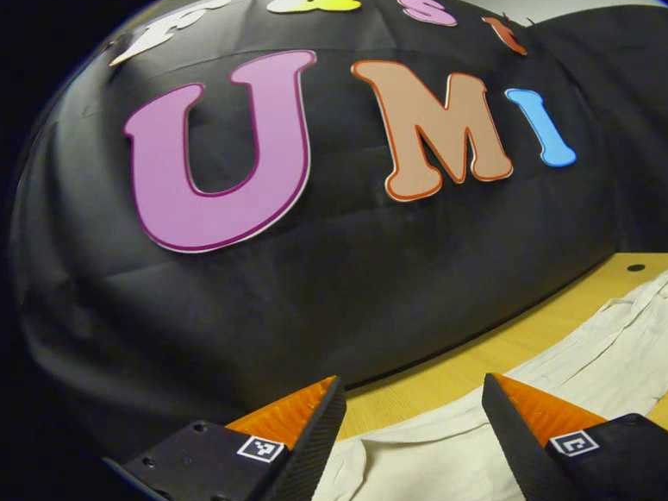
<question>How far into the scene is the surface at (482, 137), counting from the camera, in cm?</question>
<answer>43.1</answer>
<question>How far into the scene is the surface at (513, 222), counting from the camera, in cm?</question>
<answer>43.7</answer>
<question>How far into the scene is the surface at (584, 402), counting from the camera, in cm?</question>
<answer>15.0</answer>
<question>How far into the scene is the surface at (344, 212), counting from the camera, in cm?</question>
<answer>39.3</answer>
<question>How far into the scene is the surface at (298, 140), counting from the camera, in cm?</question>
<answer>36.3</answer>
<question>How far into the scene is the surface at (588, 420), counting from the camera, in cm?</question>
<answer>5.0</answer>
